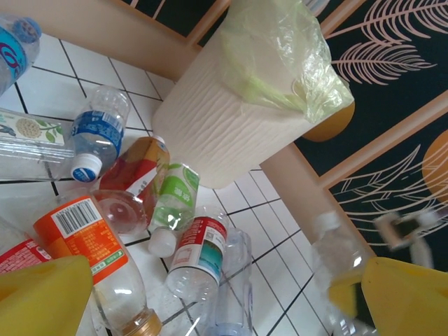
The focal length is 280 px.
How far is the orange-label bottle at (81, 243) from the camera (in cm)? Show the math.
Physical size ≈ 7.4 cm
Edge pixels: (58, 207), (103, 278)
Apparent size = √((103 - 58)² + (278 - 207)²) = 84 px
Distance from the camera = focal length · physical size / apparent size = 280 · 7.4 / 84 = 24.7 cm
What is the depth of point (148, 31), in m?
0.59
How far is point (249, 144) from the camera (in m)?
0.46
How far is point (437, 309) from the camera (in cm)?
6.4
